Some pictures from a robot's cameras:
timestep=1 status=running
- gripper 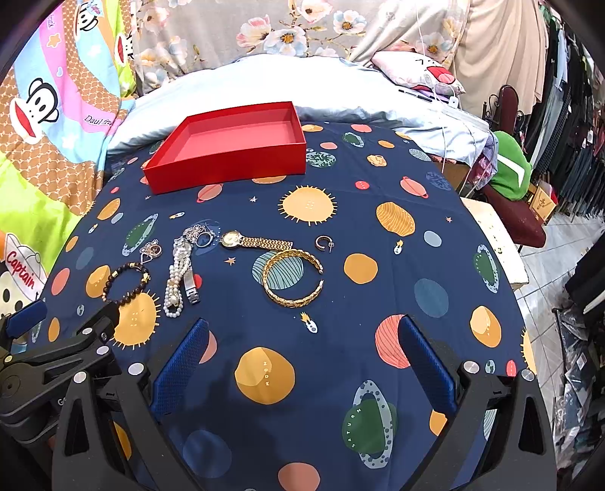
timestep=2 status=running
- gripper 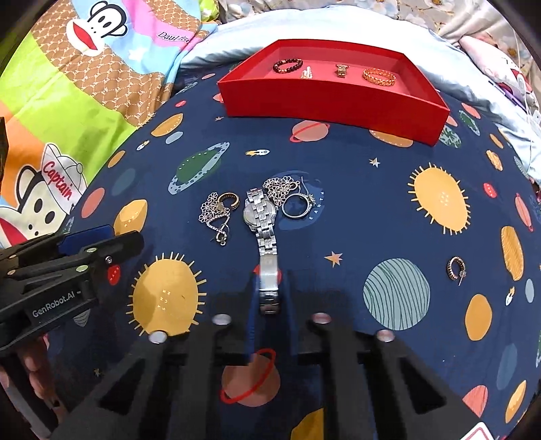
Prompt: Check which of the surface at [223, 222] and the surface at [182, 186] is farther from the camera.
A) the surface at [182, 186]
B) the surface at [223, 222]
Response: A

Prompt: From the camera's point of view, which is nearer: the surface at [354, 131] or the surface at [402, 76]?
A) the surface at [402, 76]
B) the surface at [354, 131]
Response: B

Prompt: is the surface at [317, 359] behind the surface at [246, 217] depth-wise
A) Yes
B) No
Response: B

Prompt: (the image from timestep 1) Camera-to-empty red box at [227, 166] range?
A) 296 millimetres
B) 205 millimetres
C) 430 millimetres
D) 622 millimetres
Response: A

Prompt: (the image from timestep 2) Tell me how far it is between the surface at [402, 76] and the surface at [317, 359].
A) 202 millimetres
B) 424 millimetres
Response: B

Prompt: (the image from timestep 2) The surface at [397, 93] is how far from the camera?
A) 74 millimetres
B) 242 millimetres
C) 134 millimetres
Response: C

